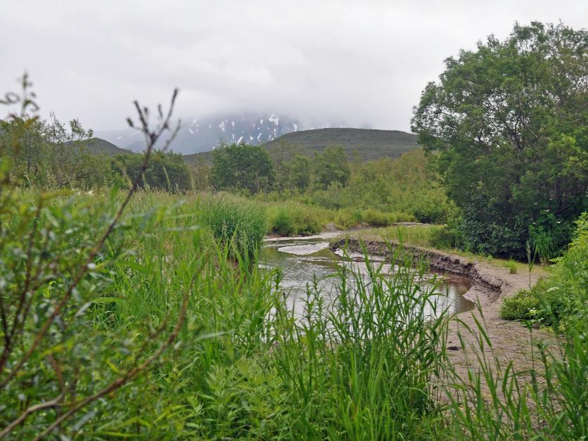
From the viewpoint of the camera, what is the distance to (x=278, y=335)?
236 cm

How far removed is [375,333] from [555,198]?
1107cm

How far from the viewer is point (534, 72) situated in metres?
11.1

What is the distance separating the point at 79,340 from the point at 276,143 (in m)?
61.2

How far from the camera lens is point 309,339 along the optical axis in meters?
2.10

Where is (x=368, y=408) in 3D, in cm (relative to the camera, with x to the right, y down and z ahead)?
(31, 77, 190)

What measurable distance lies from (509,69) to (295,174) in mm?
33072

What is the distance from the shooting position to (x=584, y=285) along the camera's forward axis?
3919 millimetres

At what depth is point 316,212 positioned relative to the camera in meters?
23.1

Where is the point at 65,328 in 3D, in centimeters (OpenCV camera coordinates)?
(-40, 19, 83)

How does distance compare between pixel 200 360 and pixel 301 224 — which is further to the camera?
pixel 301 224

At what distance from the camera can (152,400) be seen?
47.4 inches

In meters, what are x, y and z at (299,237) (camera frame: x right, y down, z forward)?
(0.25, 0.70, 19.23)

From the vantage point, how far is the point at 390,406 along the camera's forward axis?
2.19 metres

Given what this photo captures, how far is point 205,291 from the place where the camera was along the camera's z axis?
9.12 feet

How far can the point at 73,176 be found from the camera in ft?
11.3

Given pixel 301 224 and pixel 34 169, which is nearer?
pixel 34 169

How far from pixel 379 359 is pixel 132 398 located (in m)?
1.52

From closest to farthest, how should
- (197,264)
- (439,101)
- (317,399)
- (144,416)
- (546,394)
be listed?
1. (144,416)
2. (546,394)
3. (317,399)
4. (197,264)
5. (439,101)

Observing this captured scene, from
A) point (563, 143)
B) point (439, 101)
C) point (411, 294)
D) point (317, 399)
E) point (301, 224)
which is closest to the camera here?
point (317, 399)

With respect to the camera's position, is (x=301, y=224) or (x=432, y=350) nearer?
(x=432, y=350)

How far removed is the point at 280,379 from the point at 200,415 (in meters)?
0.37

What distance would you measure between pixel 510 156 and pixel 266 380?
11.0 m
